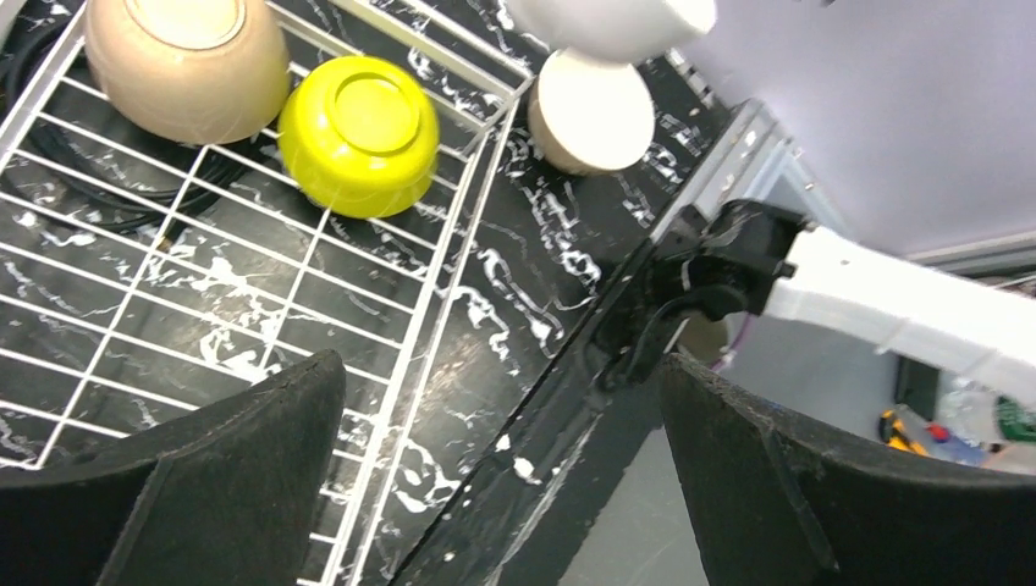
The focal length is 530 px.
**Question:** For a person standing where the camera is and facing the same way, which hand, left or right, is farther from the tan bowl at x=188, y=55?
**Answer:** right

**Question:** Someone directly behind the camera, looking where it looks, wants to face the tan bowl at x=188, y=55. Should they turn right or left?
**Answer:** left

**Question:** When the yellow-green bowl at x=357, y=127 is dragged toward the photo's centre, which side of it trails, left or right?
**Answer:** left

